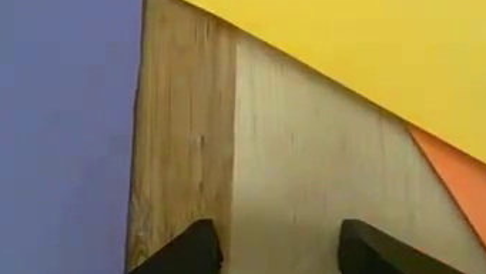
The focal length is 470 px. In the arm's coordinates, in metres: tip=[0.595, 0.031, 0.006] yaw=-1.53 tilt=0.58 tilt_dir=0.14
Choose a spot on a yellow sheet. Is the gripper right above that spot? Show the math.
Yellow sheet: pixel (385, 62)
Spot straight below the gripper: (283, 241)
Offset right in the image ~ 0.026 m
Offset up in the image ~ 0.044 m
Image right, in the arm's axes = (cos(yaw), sin(yaw)) = (cos(-1.53), sin(-1.53)) = (0.041, -0.999)
Image up, in the arm's axes = (-sin(yaw), cos(yaw)) = (0.999, 0.041)
Move = offset right * image right + offset up * image up = 0.026 * (0.041, -0.999) + 0.044 * (0.999, 0.041) = (0.045, -0.024) m
New position = tip + move = (0.595, 0.031) + (0.045, -0.024) = (0.640, 0.007) m
Length of the move = sqrt(0.045**2 + (-0.024)**2) = 0.051 m
Lined up (within 0.02 m)? 0.051 >= 0.02, so no
